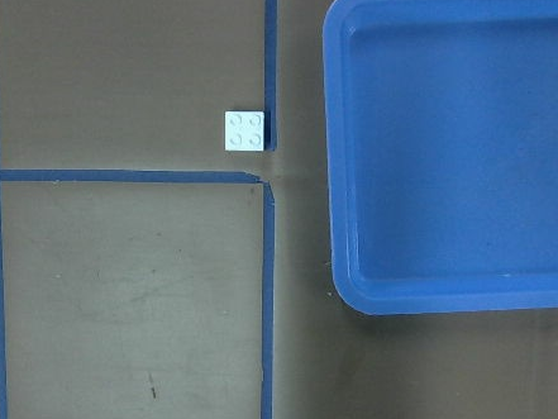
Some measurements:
Checking: how far is the spot at (239, 296) from my camera right now? -> 52.1cm
Say the depth of the spot at (352, 142). -> 50.8cm
what depth is the spot at (554, 39) at -> 50.2cm
distance camera the spot at (394, 367) -> 52.1cm
What's the depth to the spot at (323, 75)? -> 50.9cm
Let me know the depth of the spot at (66, 331). -> 52.6cm
